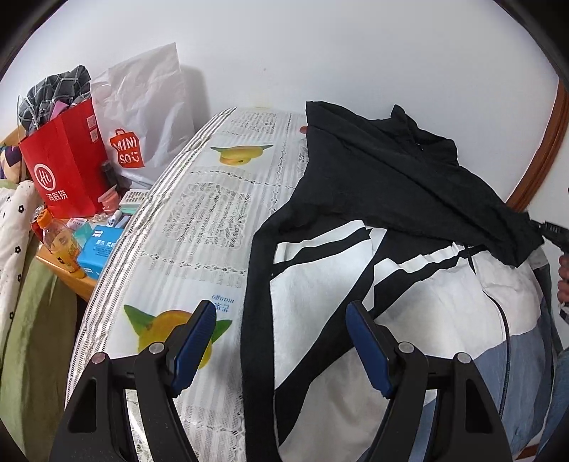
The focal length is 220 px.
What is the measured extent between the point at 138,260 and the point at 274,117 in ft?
1.163

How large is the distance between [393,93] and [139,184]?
611 millimetres

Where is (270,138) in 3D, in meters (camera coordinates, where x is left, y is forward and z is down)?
(0.018, 0.313, -0.167)

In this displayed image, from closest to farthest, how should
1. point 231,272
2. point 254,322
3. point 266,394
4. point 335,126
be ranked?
point 266,394 → point 254,322 → point 231,272 → point 335,126

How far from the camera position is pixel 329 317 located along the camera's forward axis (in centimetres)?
13.6

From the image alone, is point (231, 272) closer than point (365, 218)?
Yes

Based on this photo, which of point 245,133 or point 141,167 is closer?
point 245,133

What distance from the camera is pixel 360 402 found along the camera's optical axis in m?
0.116

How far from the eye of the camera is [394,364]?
0.205ft

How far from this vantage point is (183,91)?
34.1cm

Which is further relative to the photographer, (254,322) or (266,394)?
(254,322)

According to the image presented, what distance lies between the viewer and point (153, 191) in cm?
22.1

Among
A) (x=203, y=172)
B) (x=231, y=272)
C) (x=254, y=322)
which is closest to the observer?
(x=254, y=322)

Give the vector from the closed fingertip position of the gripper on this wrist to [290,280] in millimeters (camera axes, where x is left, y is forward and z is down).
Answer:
(-6, 15, -11)

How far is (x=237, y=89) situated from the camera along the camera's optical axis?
381 mm

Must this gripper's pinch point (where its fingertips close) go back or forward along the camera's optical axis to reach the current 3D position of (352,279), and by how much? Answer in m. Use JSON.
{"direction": "forward", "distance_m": 0.033}

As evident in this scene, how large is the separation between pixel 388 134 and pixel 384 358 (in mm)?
462

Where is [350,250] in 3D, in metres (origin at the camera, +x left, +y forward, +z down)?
(-0.060, 0.185, 0.004)

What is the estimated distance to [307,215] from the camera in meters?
0.198

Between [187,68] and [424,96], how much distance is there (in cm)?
53.6

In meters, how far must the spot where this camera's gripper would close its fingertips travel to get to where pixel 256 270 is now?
0.033

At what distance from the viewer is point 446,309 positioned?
14.5cm

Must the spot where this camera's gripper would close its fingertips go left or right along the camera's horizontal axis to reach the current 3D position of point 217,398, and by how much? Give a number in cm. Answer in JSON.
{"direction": "left", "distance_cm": 4.2}

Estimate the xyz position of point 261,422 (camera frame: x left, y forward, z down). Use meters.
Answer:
(0.010, 0.083, 0.089)

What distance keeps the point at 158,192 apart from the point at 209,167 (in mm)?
70

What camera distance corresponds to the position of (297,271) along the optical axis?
15.6 centimetres

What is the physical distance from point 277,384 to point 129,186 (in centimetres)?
54.5
